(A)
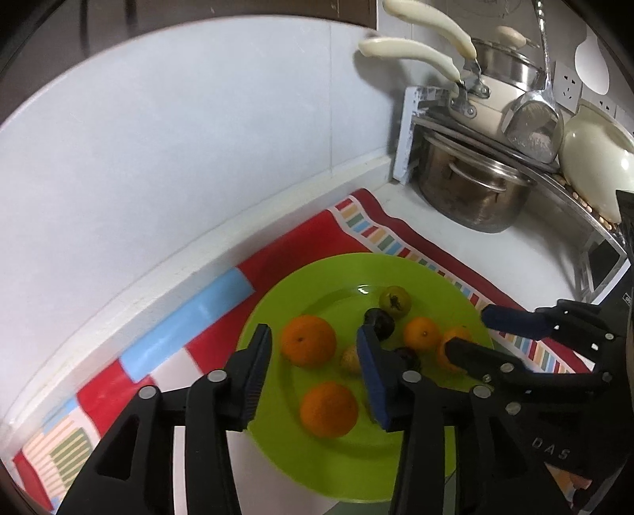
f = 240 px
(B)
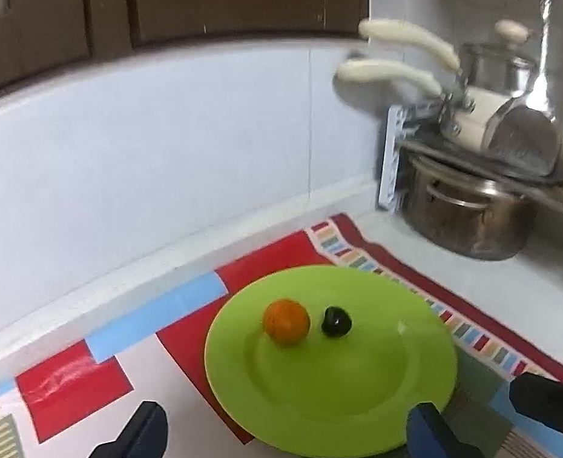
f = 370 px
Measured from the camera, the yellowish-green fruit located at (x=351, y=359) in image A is 0.168 metres away.
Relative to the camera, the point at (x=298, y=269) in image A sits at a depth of 0.231 metres.
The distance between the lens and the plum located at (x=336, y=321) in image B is 0.324 metres.
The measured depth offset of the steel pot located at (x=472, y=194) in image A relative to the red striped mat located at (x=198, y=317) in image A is 0.053 metres.
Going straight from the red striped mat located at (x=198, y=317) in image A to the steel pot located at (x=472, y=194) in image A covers 0.353 metres.
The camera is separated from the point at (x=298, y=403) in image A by 0.164 metres.
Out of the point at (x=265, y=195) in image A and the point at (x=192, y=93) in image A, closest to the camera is the point at (x=192, y=93) in image A.
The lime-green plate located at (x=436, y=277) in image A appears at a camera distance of 0.221 metres.
